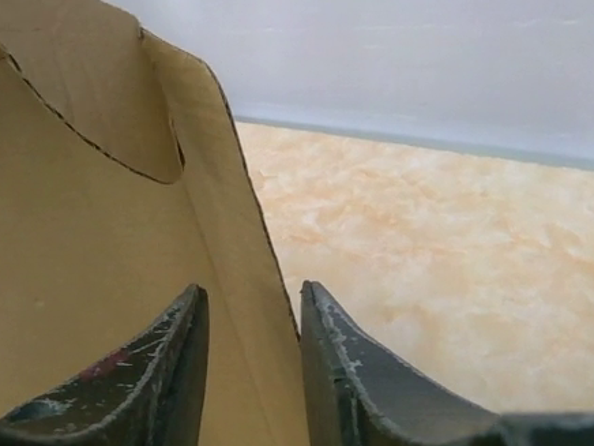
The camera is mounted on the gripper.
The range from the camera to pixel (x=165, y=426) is 83 millimetres.
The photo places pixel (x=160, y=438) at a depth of 79 millimetres.
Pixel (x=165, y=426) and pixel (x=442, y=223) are 344 millimetres apart.
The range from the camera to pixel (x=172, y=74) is 149 millimetres.
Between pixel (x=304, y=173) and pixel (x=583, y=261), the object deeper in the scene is pixel (x=304, y=173).
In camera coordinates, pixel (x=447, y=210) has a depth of 413 millimetres.
